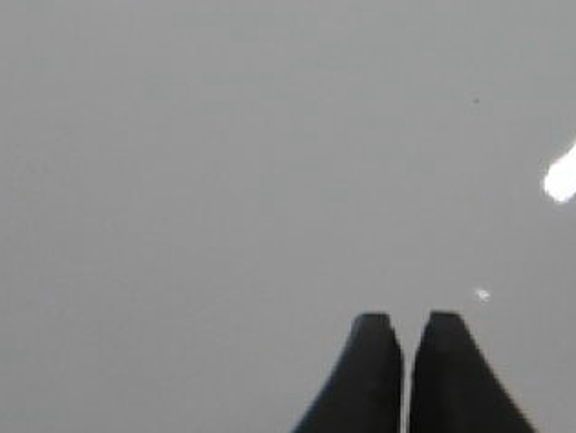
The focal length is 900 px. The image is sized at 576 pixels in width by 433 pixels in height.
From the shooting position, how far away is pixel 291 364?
265mm

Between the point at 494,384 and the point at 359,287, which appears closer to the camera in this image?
the point at 494,384

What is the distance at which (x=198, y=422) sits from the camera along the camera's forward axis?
0.27m

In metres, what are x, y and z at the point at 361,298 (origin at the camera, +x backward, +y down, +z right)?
(-0.263, 0.024, 0.021)

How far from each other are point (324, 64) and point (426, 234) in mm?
59

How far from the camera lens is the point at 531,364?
0.26m

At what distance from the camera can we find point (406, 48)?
0.27m

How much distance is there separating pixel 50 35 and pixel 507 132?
0.452 feet

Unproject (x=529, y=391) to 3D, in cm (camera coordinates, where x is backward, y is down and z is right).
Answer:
(-25.5, 5.0, 6.8)

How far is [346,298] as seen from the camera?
0.865ft

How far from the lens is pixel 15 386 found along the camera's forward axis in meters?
0.27

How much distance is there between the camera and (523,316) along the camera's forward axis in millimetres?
257

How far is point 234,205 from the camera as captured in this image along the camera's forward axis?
268 mm

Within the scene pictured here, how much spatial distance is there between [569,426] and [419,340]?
16.5 cm

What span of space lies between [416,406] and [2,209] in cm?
20.0

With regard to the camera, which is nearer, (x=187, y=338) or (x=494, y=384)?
(x=494, y=384)

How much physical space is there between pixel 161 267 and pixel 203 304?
0.02m

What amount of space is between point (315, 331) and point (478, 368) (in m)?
0.17

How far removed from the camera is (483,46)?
0.860 feet

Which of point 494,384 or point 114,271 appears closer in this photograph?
point 494,384

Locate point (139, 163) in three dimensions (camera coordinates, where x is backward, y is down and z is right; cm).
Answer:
(-27.1, -1.6, -4.3)
